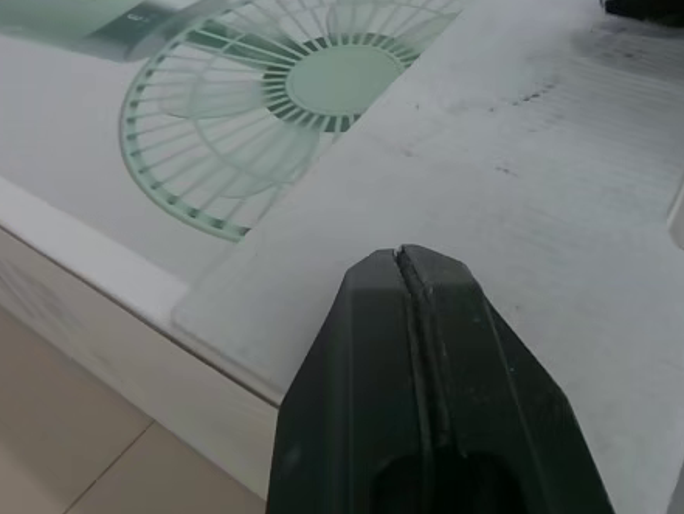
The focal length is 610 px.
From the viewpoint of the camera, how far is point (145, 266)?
0.361 ft

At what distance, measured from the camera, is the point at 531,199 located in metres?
0.110

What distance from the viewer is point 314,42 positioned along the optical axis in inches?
6.06

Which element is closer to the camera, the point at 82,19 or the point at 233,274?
the point at 233,274

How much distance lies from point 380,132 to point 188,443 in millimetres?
104

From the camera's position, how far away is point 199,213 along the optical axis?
0.117m

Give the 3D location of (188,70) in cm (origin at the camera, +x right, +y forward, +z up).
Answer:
(-3.8, 15.1, 4.6)

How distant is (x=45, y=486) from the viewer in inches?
7.02

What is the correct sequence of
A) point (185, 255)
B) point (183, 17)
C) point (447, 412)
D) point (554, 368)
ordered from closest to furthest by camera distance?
point (447, 412) → point (554, 368) → point (185, 255) → point (183, 17)

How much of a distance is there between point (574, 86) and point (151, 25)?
0.373ft

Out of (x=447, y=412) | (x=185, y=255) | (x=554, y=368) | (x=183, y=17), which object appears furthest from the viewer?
(x=183, y=17)

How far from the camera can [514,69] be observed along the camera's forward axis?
0.136 m

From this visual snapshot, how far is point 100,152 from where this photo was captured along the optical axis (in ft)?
0.435

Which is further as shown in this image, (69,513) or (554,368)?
(69,513)

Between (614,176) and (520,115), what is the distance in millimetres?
25

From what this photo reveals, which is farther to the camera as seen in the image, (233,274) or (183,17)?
(183,17)

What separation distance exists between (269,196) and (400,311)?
1.94 inches

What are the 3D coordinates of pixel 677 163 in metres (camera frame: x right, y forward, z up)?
(0.063, 0.112, 0.018)

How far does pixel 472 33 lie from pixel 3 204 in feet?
0.369

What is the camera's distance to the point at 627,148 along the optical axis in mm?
116

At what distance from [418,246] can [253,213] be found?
0.033 metres

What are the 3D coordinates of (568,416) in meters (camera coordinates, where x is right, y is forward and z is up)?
(0.024, 0.065, -0.017)

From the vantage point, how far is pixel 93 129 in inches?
5.46
